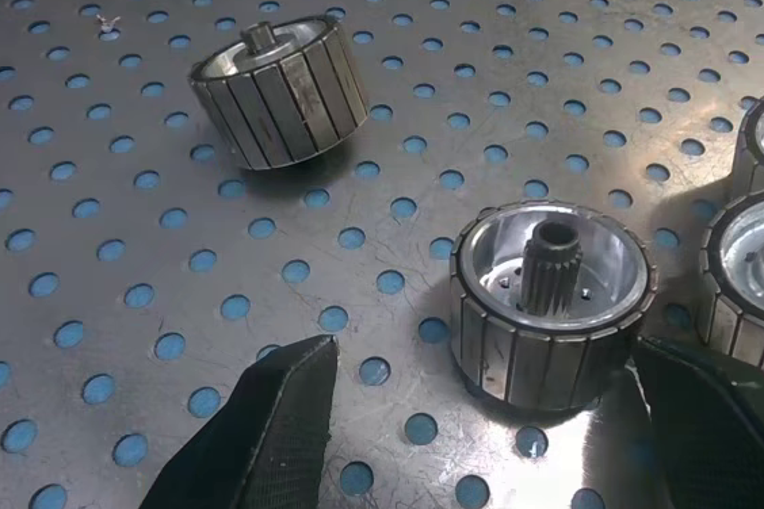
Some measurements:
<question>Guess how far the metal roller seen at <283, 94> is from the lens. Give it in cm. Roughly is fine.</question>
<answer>The metal roller seen at <283, 94> is at a depth of 11 centimetres.</answer>
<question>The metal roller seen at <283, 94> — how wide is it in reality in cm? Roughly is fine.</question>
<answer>The metal roller seen at <283, 94> has a width of 3 centimetres.</answer>
